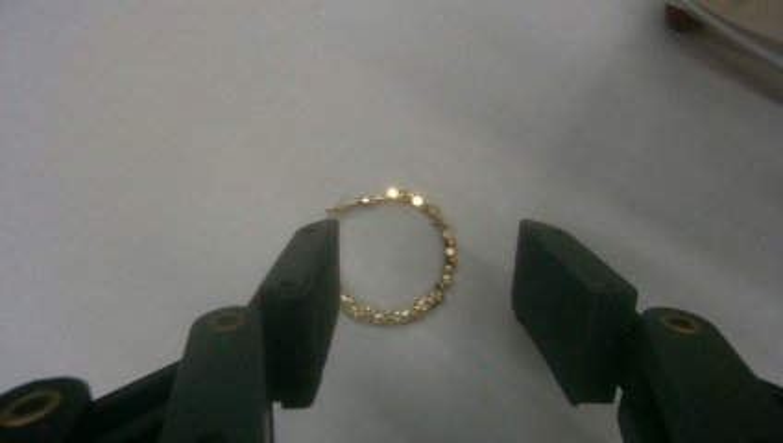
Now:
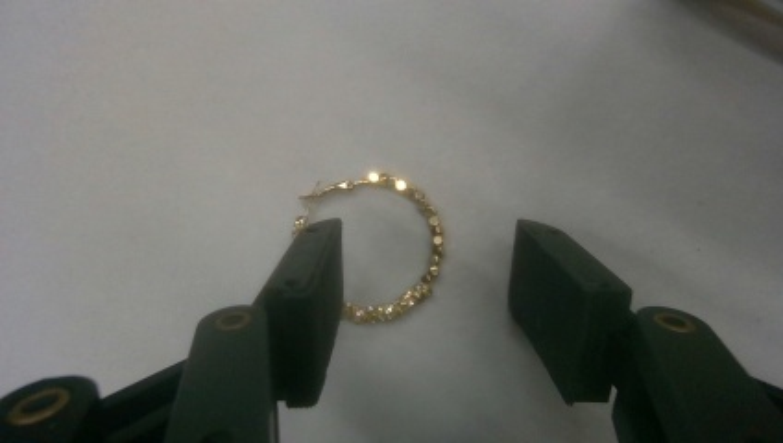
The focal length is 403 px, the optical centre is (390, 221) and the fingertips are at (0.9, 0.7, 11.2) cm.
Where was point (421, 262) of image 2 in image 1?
[434, 271]
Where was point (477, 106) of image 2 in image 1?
[487, 130]
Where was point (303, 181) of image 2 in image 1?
[328, 195]
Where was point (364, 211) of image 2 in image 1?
[384, 224]
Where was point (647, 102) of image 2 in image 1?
[644, 131]
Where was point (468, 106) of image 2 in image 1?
[479, 130]
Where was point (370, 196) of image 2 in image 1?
[389, 211]
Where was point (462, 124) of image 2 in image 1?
[474, 147]
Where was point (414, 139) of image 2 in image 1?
[430, 159]
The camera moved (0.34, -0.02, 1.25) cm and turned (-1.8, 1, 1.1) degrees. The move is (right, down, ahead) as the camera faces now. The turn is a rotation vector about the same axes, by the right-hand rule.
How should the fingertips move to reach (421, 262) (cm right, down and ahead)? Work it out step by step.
Match in image 1: (434, 271)
Lens distortion: small
With the camera's turn undone = (434, 271) rotated by (1.8, -1, -1.1) degrees = (428, 257)
Disparity in x = 428 - 421 = 7 px, too small to triangulate
Depth ≈ 11.8 cm
Right of the camera = (x - centre x) * depth / focal length = (421 - 390) * 11.8 / 403 = 0.9 cm
Down from the camera = (y - centre y) * depth / focal length = (262 - 221) * 11.8 / 403 = 1.2 cm
From the fingertips = (right, down, depth) - fingertips = (0.9, 1.2, 11.8) - (0.9, 0.7, 11.2) = (0.0, 0.5, 0.6) cm
Between the fingers? yes
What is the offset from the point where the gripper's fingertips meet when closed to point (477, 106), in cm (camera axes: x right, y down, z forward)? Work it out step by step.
Match in image 1: (487, 130)
Lens distortion: small
With the camera's turn undone = (487, 130) rotated by (1.8, -1, -1.1) degrees = (478, 115)
Disparity in y = 115 - 106 = 9 px, too small to triangulate
Depth ≈ 12.8 cm
Right of the camera = (x - centre x) * depth / focal length = (477 - 390) * 12.8 / 403 = 2.8 cm
Down from the camera = (y - centre y) * depth / focal length = (106 - 221) * 12.8 / 403 = -3.7 cm
From the fingertips = (right, down, depth) - fingertips = (2.8, -3.7, 12.8) - (0.9, 0.7, 11.2) = (1.9, -4.4, 1.6) cm
Between the fingers? no
